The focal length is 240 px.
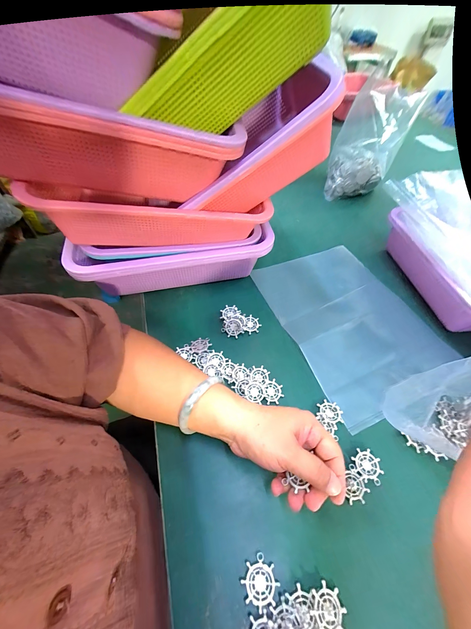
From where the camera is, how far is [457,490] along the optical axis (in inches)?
4.59

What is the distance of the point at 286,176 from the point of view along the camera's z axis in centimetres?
31.1

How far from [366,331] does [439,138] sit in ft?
3.358

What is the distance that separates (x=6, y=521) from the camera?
12.5 centimetres

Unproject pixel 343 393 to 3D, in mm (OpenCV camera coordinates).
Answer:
(146, 107, 323)

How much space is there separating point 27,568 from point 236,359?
0.251 metres

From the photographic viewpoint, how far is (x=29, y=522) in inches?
5.15

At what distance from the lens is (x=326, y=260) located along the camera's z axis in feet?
1.579

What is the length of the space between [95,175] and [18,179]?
0.254 feet

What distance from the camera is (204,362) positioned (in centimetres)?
32.8

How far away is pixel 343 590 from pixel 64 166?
0.481m

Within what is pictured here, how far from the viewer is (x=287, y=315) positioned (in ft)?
1.264

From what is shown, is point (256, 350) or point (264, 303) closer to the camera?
point (256, 350)

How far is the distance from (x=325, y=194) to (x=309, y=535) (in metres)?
0.690

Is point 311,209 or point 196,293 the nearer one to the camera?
point 196,293

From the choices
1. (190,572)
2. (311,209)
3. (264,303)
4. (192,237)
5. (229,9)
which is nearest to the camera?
(229,9)

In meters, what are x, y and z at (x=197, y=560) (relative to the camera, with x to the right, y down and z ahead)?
(-0.035, 0.228, 0.221)

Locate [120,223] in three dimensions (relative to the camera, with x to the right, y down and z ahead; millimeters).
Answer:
(-136, -107, 282)

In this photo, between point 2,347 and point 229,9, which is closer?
point 2,347

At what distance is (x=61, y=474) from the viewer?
0.164 m

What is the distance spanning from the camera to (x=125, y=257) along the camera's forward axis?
1.087ft

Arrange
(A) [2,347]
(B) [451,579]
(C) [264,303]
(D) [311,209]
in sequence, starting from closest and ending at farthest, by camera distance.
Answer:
1. (B) [451,579]
2. (A) [2,347]
3. (C) [264,303]
4. (D) [311,209]

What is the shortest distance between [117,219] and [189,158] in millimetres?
106
